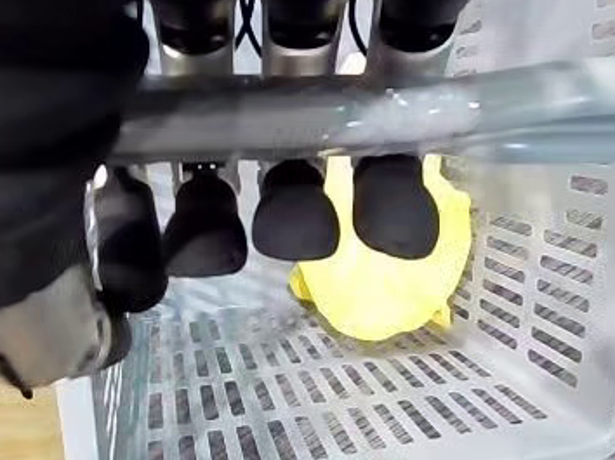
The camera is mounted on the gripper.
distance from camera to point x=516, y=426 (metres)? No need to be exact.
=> 0.31 metres
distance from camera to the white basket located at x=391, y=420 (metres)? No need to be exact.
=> 0.30 metres
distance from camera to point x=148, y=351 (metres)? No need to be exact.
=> 0.33 metres
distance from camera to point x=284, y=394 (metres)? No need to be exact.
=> 0.31 metres
